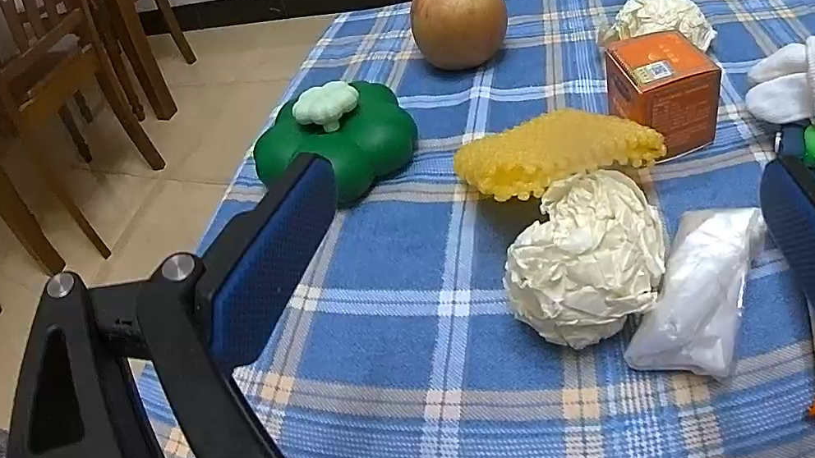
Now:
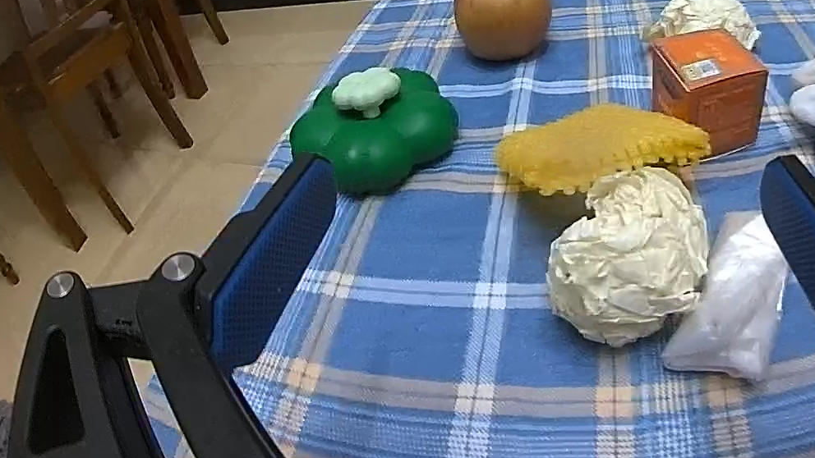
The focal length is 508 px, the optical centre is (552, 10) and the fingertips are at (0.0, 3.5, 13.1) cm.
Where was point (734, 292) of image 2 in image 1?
[692, 290]
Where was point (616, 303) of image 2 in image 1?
[572, 305]
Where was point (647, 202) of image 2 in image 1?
[600, 204]
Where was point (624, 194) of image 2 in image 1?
[577, 198]
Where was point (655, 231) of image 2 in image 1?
[607, 233]
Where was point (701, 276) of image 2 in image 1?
[658, 276]
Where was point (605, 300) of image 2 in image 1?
[561, 303]
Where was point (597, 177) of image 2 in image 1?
[551, 182]
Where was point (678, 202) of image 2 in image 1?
[631, 203]
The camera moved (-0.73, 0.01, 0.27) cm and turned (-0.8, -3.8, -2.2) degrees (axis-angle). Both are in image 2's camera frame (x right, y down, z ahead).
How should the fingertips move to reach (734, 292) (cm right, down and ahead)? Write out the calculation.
Match in image 1: (692, 290)
Lens distortion: too large to triangulate
Depth ≈ 14.3 cm
Right of the camera ≈ 6.1 cm
Down from the camera ≈ 9.4 cm
From the fingertips = (right, down, depth) - fingertips = (6.1, 9.4, 14.3) - (0.0, 3.5, 13.1) = (6.1, 5.9, 1.2) cm
Between the fingers? no
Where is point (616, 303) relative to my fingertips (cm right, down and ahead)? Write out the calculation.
Match in image 1: (572, 305)
Lens distortion: too large to triangulate
Depth ≈ 13.7 cm
Right of the camera ≈ 2.0 cm
Down from the camera ≈ 9.0 cm
From the fingertips = (right, down, depth) - fingertips = (2.0, 9.0, 13.7) - (0.0, 3.5, 13.1) = (2.0, 5.5, 0.6) cm
Between the fingers? no
